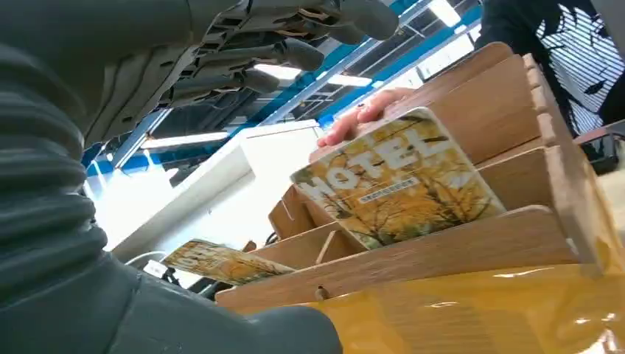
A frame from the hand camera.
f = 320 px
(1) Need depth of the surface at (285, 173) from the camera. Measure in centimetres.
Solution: Estimated at 57 centimetres.
